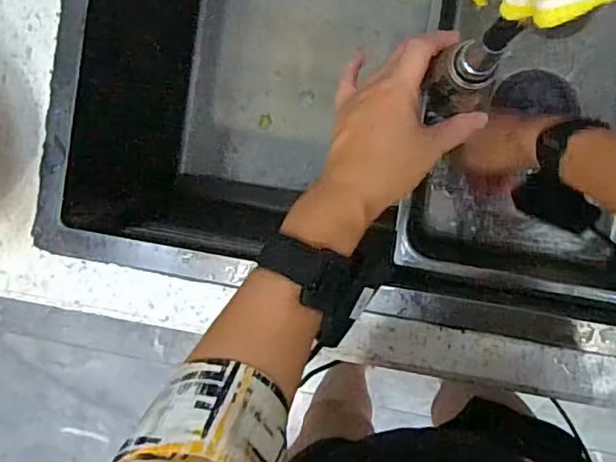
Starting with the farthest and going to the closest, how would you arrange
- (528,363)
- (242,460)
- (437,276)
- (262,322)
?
(437,276) > (528,363) > (262,322) > (242,460)

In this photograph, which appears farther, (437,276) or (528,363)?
(437,276)

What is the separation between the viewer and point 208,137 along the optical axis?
0.738 m

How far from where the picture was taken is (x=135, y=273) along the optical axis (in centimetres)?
55.8

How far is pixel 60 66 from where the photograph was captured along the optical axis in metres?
0.543

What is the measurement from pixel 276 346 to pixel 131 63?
15.37 inches

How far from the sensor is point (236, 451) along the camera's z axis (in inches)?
12.21

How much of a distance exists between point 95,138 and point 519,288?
43.9 cm

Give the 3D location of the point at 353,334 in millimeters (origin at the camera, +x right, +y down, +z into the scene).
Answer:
(44, 88, 516)

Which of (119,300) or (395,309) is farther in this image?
(119,300)

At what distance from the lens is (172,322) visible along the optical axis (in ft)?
1.817

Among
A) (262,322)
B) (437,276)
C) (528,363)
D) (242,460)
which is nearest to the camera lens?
(242,460)

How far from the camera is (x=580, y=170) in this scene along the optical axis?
0.411 metres

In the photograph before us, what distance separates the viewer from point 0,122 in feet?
1.851

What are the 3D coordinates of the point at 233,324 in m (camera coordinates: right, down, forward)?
(-0.041, 0.052, 0.350)

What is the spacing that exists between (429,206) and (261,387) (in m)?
0.334

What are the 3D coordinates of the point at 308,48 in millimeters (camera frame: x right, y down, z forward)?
(3, -233, 695)

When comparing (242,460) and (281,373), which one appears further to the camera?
(281,373)

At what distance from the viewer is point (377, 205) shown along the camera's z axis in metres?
0.364

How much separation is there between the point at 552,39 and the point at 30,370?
147.3cm

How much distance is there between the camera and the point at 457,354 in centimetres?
50.4

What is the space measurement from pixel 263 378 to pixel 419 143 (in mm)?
174

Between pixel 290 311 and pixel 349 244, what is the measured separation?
0.055m
